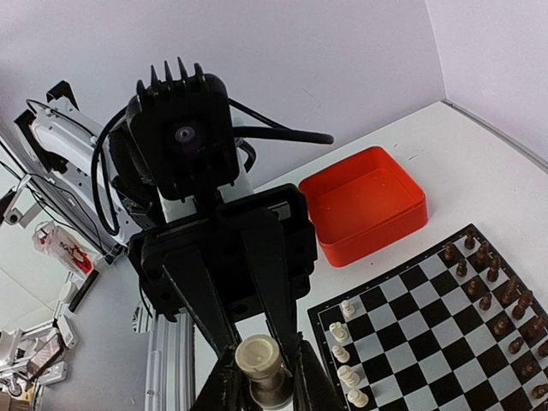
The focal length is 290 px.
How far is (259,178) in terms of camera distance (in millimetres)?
725

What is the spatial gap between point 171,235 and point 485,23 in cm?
63.1

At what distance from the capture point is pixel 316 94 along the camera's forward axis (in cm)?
62.6

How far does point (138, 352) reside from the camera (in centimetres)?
49.4

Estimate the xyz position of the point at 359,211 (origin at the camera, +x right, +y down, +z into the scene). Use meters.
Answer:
(0.166, 0.011, 0.519)

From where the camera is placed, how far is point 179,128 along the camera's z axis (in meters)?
0.096

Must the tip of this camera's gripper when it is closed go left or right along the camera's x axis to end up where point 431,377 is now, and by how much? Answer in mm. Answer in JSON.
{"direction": "right", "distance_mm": 188}

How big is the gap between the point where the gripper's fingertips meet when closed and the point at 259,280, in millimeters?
34

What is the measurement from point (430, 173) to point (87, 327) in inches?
34.11

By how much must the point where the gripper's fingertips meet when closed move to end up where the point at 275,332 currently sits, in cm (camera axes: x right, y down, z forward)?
(0.3, -0.3, 1.3)

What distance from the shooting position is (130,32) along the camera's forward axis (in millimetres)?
475

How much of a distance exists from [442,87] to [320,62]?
14.08 inches

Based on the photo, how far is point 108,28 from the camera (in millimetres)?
457

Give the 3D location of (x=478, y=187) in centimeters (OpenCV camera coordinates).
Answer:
(36.6, -3.3, 42.3)

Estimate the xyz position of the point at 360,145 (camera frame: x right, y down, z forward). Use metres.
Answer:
(0.218, -0.144, 0.665)

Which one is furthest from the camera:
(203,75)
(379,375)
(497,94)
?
(497,94)

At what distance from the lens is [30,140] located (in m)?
0.291

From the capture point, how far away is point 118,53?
1.623ft

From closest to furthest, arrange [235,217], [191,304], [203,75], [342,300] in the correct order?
[203,75], [191,304], [235,217], [342,300]

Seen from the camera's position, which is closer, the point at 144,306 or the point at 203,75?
the point at 203,75

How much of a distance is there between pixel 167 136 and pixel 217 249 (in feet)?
0.206

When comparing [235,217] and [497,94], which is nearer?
[235,217]

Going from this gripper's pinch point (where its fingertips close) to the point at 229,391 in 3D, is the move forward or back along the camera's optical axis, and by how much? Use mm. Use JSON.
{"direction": "back", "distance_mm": 27}

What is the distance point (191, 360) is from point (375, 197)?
44.2cm

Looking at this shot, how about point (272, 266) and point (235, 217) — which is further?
point (235, 217)

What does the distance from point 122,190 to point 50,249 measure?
2.111 feet

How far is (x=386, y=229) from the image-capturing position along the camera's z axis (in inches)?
16.44
